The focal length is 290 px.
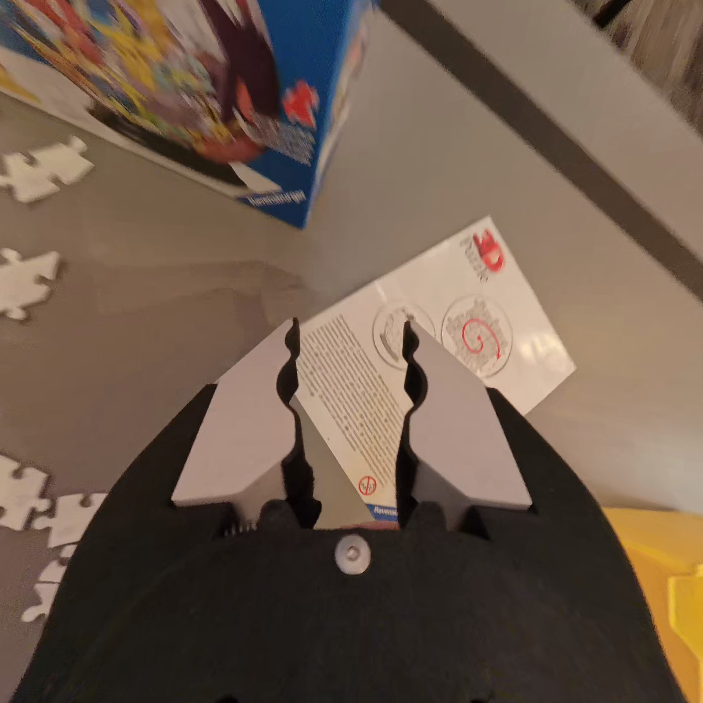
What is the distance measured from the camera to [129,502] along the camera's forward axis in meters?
0.060

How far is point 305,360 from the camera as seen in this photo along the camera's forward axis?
19.2 centimetres

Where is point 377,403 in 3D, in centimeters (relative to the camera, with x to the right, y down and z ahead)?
(1.8, 3.5, 20.2)

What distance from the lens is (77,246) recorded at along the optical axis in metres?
0.164

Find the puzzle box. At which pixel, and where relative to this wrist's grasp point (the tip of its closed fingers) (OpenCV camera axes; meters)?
[289, 125], offset (-0.027, -0.080, -0.028)

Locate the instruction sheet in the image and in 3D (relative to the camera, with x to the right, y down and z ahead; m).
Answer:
[525,342], at (0.142, -0.007, 0.241)

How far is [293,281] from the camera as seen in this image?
195mm

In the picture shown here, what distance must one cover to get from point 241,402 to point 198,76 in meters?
0.129

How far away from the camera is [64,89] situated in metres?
0.144

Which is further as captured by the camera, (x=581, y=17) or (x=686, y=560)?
(x=581, y=17)

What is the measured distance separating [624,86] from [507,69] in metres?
0.156

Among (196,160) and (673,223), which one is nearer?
(196,160)

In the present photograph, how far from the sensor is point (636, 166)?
1.000 feet

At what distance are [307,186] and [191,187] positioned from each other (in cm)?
8.2

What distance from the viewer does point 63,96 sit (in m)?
0.149

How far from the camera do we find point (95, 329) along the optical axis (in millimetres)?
162

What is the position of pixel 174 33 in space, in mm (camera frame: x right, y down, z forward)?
(-62, -111, 103)

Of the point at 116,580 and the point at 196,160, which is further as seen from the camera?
the point at 196,160

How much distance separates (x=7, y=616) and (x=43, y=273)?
167mm
